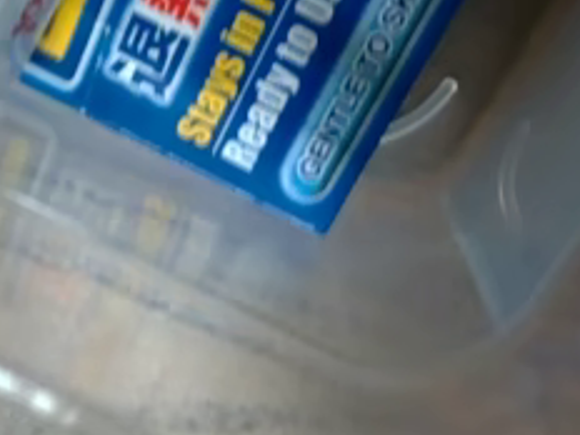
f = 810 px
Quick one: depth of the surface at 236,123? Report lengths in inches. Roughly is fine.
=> Roughly 5 in.
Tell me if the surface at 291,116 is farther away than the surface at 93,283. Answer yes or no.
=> no
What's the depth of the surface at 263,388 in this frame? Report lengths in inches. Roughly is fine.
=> I'd estimate 7 in.
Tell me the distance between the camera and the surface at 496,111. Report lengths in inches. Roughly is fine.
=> That's 6 in.
